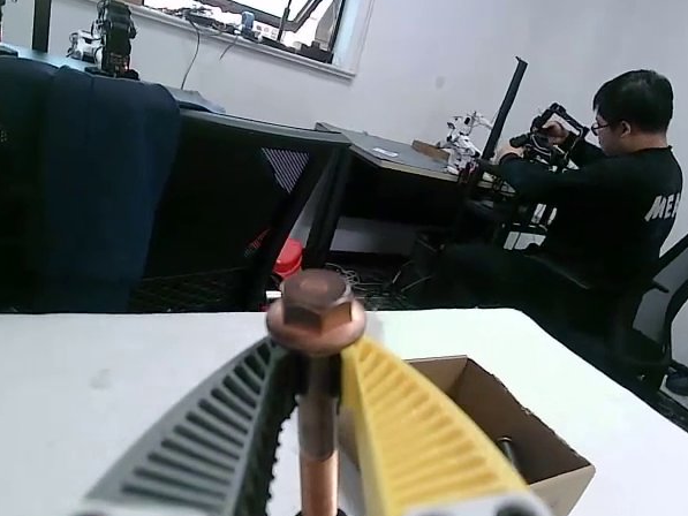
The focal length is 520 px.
Seen from the camera, the spot at pixel 346,227 lies at a depth of 2061 mm.
From the viewpoint of this photo, the copper bolt located at 316,309 is 110 mm away.
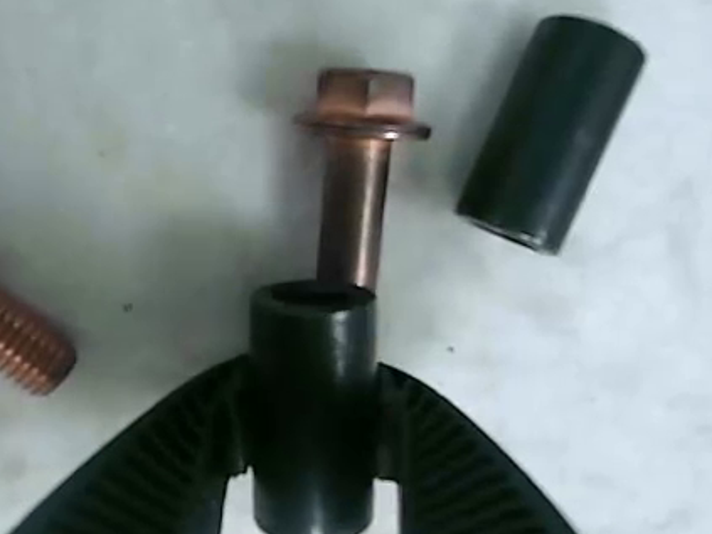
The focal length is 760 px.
Seen from the camera, the black sleeve located at 313,341 lies at a depth of 108 mm.
From the viewpoint of this photo, the copper bolt located at 359,174 is 120 mm away.
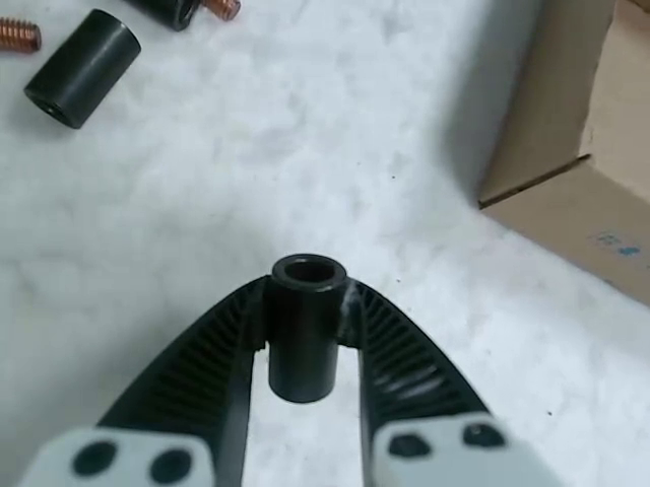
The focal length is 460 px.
Seen from the camera, the black sleeve located at 302,334 lies at a depth of 113 mm.
From the viewpoint of this photo, the spot at pixel 560,280 is 170 mm away.
